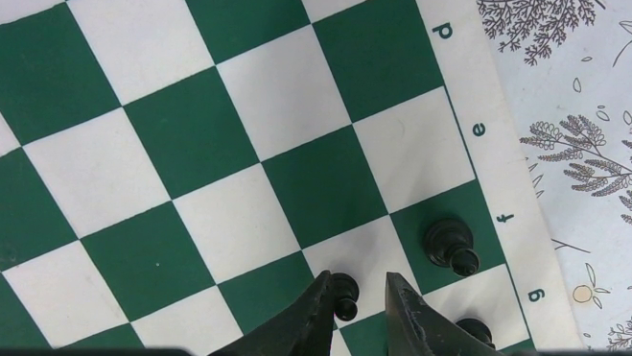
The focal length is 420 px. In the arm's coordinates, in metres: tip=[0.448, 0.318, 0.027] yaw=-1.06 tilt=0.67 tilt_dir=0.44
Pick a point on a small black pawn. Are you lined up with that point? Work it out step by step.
Small black pawn: pixel (345, 287)
Spot straight below the gripper: (358, 267)
Error right in the picture ~ -0.005 m
Error up in the picture ~ -0.007 m
Picture right, in the arm's axes = (cos(yaw), sin(yaw)) = (cos(-1.06), sin(-1.06)) = (0.489, -0.872)
Picture up, in the arm's axes = (-sin(yaw), cos(yaw)) = (0.872, 0.489)
Move = error right * picture right + error up * picture up = -0.005 * (0.489, -0.872) + (-0.007) * (0.872, 0.489) = (-0.009, 0.001) m
Target = tip + move = (0.448, 0.318) + (-0.009, 0.001) = (0.439, 0.319) m
Length of the move = sqrt((-0.009)**2 + 0.001**2) = 0.009 m
Lined up (within 0.02 m)? 0.009 < 0.02, so yes
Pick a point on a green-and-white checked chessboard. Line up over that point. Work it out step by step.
Green-and-white checked chessboard: pixel (213, 144)
Spot straight below the gripper: (358, 267)
Error right in the picture ~ -0.053 m
Error up in the picture ~ 0.049 m
Picture right, in the arm's axes = (cos(yaw), sin(yaw)) = (cos(-1.06), sin(-1.06)) = (0.489, -0.872)
Picture up, in the arm's axes = (-sin(yaw), cos(yaw)) = (0.872, 0.489)
Move = error right * picture right + error up * picture up = -0.053 * (0.489, -0.872) + 0.049 * (0.872, 0.489) = (0.017, 0.070) m
Target = tip + move = (0.448, 0.318) + (0.017, 0.070) = (0.465, 0.388) m
Length of the move = sqrt(0.017**2 + 0.070**2) = 0.072 m
Lined up to begin with (within 0.02 m)? 0.072 >= 0.02, so no
